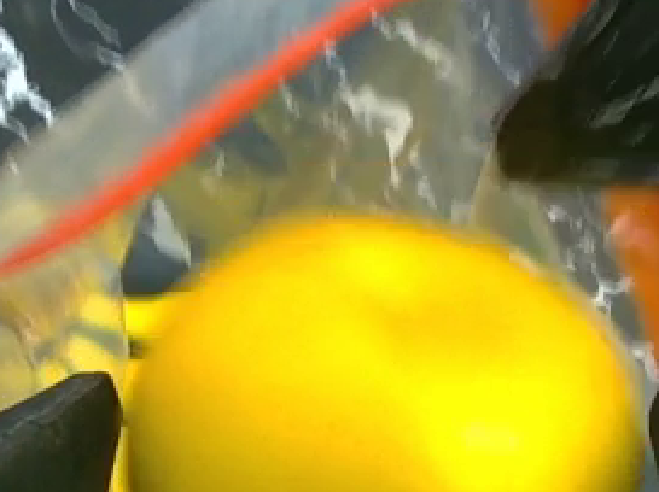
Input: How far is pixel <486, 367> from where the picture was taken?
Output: 125 millimetres
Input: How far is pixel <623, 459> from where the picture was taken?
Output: 127 millimetres
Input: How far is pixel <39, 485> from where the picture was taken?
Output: 120 millimetres
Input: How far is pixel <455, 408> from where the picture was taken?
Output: 119 millimetres
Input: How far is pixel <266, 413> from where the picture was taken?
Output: 125 millimetres
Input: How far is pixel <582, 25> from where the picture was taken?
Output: 137 millimetres
